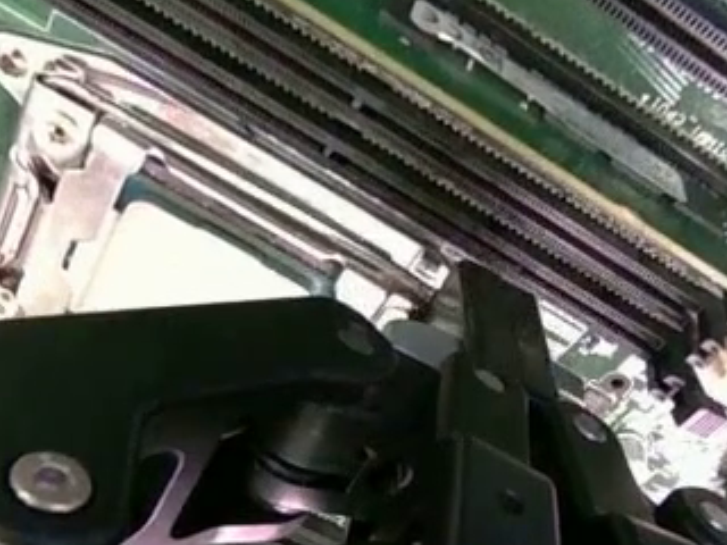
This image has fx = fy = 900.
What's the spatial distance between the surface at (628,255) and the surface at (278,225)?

6.3 centimeters

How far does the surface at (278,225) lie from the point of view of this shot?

16.8 centimeters

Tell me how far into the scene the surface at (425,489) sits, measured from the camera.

9.4 centimeters

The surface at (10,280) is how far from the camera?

18.6 centimeters

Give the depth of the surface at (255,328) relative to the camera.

10.7 centimeters

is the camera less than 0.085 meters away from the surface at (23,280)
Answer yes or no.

no

